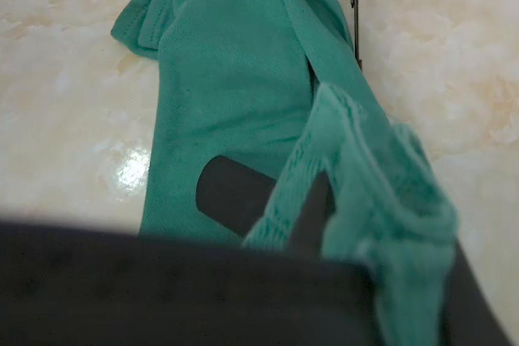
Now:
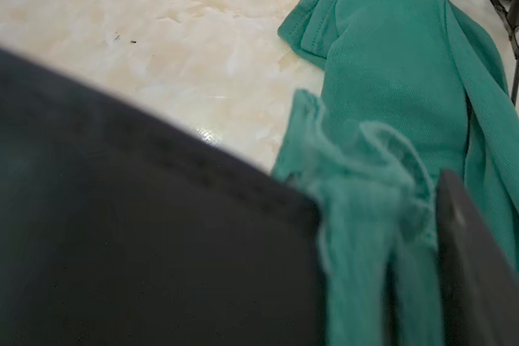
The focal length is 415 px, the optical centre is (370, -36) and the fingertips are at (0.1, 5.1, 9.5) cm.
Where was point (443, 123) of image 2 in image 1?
[285, 87]
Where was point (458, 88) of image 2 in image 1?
[298, 49]
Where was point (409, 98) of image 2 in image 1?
[248, 70]
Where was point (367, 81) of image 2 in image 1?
[203, 64]
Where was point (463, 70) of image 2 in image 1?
[299, 31]
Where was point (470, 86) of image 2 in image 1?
[307, 44]
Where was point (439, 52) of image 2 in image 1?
[279, 17]
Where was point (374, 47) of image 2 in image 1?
[210, 28]
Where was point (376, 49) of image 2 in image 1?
[212, 29]
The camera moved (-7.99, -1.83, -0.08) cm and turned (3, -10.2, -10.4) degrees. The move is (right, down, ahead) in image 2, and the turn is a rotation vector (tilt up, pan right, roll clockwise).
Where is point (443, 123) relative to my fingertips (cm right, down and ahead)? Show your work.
Match in image 1: (285, 87)
Lens distortion: small
Without the rotation = (285, 87) rotated by (-3, 10.2, 10.4) degrees = (336, 97)
Shift in x = 336 - 443 = -107 px
Pixels from centre = 336 - 370 = -34 px
Depth = (focal length · move right - pixels from centre · move ahead) / shift = (415 · (-7.99) - (-34) · (-0.08)) / (-107) = (-3315.85 - 2.72) / (-107) = -3318.57 / (-107) = 31.0 cm
Right of the camera ≈ 5.5 cm
Down from the camera ≈ 11.1 cm
From the fingertips = (right, down, depth) - fingertips = (5.5, 11.1, 31.0) - (0.1, 5.1, 9.5) = (5.4, 6.0, 21.5) cm
Would the fingertips close on that exact spot? no
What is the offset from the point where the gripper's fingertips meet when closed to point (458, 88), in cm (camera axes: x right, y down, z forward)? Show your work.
Match in image 1: (298, 49)
Lens distortion: small
Without the rotation = (298, 49) rotated by (-3, 10.2, 10.4) degrees = (356, 62)
Shift in x = 356 - 458 = -102 px
Pixels from centre = 356 - 370 = -14 px
Depth = (focal length · move right - pixels from centre · move ahead) / shift = (415 · (-7.99) - (-14) · (-0.08)) / (-102) = (-3315.85 - 1.12) / (-102) = -3316.97 / (-102) = 32.5 cm
Right of the camera ≈ 6.9 cm
Down from the camera ≈ 9.1 cm
From the fingertips = (right, down, depth) - fingertips = (6.9, 9.1, 32.5) - (0.1, 5.1, 9.5) = (6.8, 4.0, 23.0) cm
Would the fingertips close on that exact spot? no
